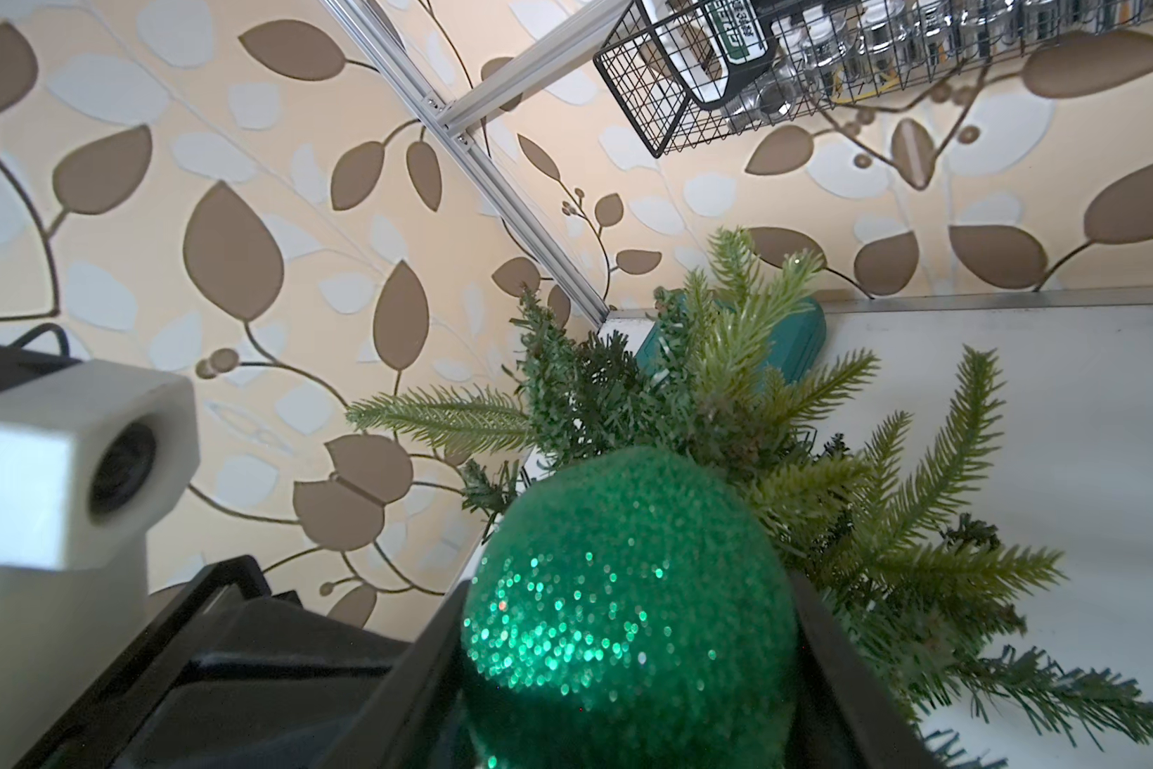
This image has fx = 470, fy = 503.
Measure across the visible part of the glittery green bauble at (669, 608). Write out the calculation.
True size ≈ 5.4 cm
Edge pixels: (465, 608), (793, 608)
Size in pixels = 793 - 465 = 328 px
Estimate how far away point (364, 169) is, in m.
0.666
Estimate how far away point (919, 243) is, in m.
0.515
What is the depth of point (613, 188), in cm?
68.0
